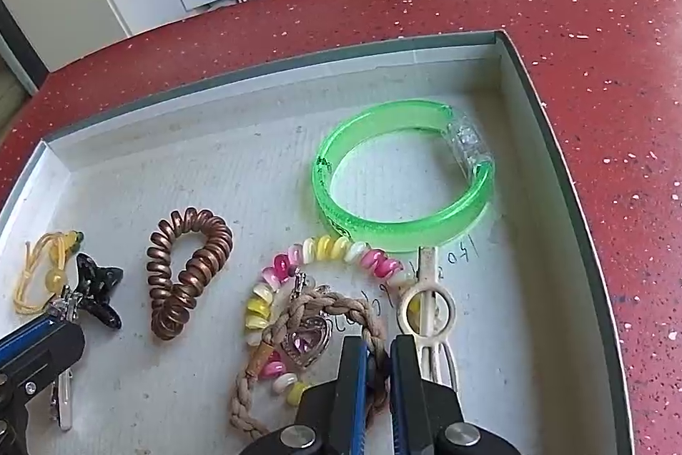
- Moving a pointer leftward across the image, is the brown coil reached after the translucent green wristband?
- yes
- If a laser pointer's dot moved from the translucent green wristband to the brown coil on a screen displaying this picture, would it travel left or right?
- left
